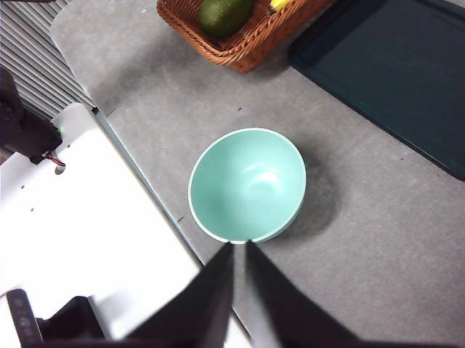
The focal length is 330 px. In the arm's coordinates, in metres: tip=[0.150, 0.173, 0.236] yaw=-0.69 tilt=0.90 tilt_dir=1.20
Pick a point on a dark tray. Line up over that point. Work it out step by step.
Dark tray: pixel (407, 79)
Where the gripper would land: (322, 305)
Offset right in the image ≈ 0.118 m
Offset up in the image ≈ 0.227 m
Image right, in the arm's axes = (cos(yaw), sin(yaw)) = (cos(-0.69), sin(-0.69)) = (0.771, -0.637)
Image up, in the arm's axes = (-sin(yaw), cos(yaw)) = (0.637, 0.771)
Move = offset right · image right + offset up · image up = 0.118 · (0.771, -0.637) + 0.227 · (0.637, 0.771) = (0.236, 0.100) m
Goal = tip + move = (0.150, 0.173) + (0.236, 0.100) = (0.386, 0.273) m
Distance to move = √(0.236² + 0.100²) = 0.256 m
Lined up already (within 0.02 m)? 0.256 ≥ 0.02, so no
